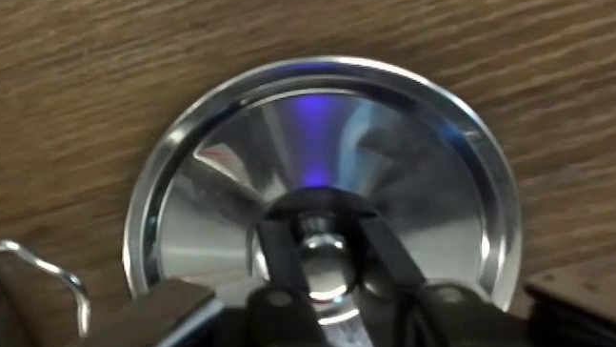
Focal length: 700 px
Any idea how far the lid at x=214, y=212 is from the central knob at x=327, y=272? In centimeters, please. About 3.2 centimeters apart.
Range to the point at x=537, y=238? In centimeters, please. I'd say 18.8 centimeters.
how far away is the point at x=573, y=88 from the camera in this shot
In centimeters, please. I'd say 17.8 centimeters.
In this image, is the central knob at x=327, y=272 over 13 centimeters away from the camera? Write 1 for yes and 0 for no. 1
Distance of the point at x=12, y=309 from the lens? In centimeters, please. The depth is 18.4 centimeters.
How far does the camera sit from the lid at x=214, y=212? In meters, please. 0.176 meters, roughly.
